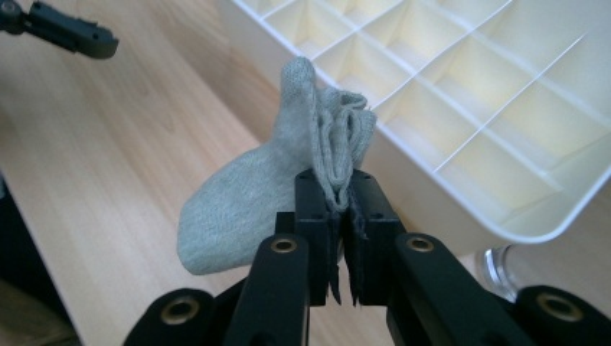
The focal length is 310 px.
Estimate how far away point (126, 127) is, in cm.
26.4
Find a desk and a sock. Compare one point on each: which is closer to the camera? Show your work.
Desk: at (108, 179), depth ≈ 24.5 cm
Sock: at (265, 195), depth ≈ 9.9 cm
Depths: 9.9 < 24.5
Closer to the camera: sock
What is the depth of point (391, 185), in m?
0.21
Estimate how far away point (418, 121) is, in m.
0.24
